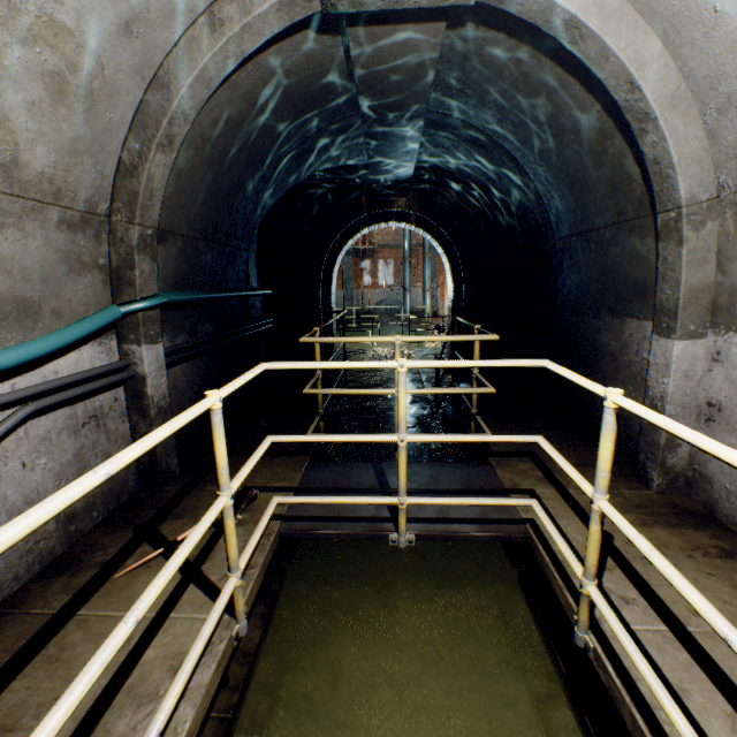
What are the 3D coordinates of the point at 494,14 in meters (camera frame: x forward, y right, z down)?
(2.90, 0.99, -2.79)

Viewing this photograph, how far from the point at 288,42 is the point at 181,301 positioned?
2442 mm

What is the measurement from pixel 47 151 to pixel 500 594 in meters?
4.48

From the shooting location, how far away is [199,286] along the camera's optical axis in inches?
167

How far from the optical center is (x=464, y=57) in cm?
351

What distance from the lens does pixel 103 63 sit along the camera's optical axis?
2.20 meters

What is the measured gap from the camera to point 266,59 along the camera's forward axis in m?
3.16

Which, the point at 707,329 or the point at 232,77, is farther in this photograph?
the point at 232,77

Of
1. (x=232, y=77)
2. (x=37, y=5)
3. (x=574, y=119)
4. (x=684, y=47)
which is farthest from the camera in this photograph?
(x=574, y=119)

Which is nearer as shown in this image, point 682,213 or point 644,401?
point 682,213

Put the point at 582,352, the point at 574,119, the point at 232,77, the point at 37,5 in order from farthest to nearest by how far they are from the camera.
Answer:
the point at 582,352
the point at 574,119
the point at 232,77
the point at 37,5

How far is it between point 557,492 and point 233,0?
427cm

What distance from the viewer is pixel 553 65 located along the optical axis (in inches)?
122

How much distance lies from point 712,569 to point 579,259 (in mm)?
3376

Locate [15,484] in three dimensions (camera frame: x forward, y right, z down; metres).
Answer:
(2.18, -2.08, 0.68)

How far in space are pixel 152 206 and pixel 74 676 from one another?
294 centimetres

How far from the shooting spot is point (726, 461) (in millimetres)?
1041

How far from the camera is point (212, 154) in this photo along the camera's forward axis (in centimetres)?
364

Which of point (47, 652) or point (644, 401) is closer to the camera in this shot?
point (47, 652)

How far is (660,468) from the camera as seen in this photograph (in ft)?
9.77

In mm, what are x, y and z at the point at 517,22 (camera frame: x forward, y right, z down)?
(2891, 1170, -2714)

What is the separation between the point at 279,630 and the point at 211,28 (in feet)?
14.1

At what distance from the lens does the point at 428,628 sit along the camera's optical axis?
2.97 m
